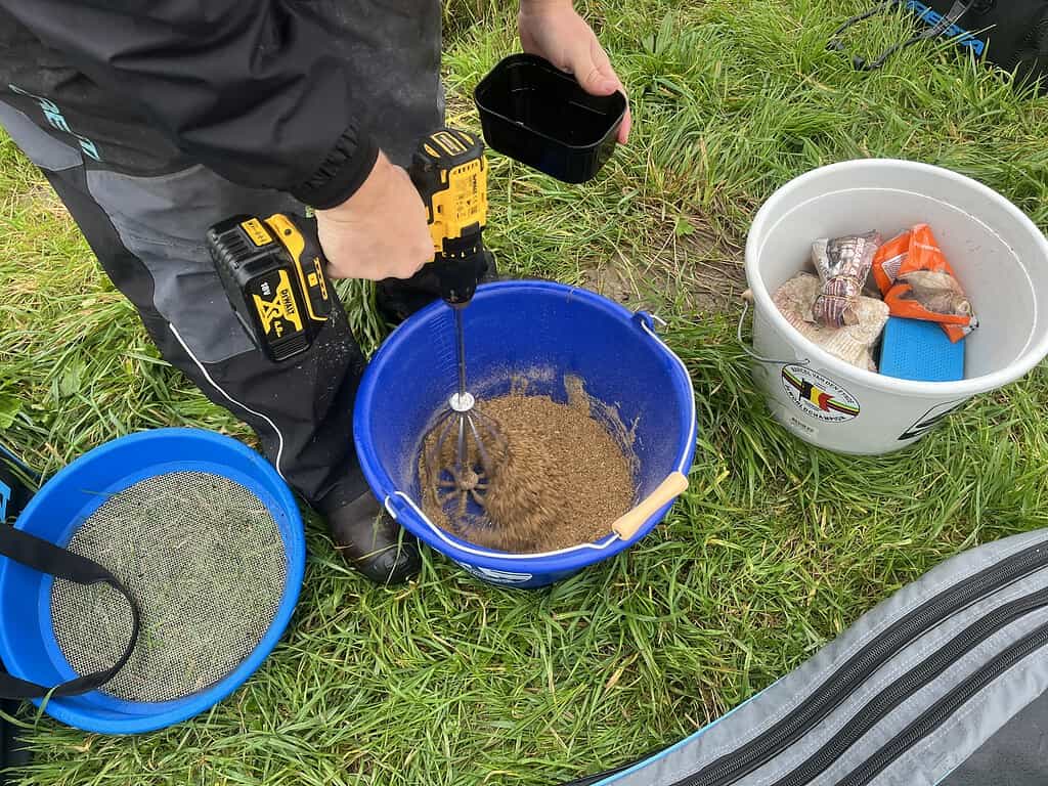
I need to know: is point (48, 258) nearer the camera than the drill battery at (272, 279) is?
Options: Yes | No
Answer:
No
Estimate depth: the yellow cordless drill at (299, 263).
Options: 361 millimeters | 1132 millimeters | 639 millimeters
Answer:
639 millimeters
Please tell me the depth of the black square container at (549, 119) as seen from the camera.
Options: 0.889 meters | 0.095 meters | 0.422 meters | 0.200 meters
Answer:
0.889 meters
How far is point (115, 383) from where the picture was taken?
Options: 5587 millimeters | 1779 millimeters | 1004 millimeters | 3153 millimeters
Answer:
1004 millimeters
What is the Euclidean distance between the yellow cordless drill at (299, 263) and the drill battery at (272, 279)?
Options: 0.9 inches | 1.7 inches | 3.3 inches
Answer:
0.9 inches
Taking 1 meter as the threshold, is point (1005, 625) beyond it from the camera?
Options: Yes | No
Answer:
No
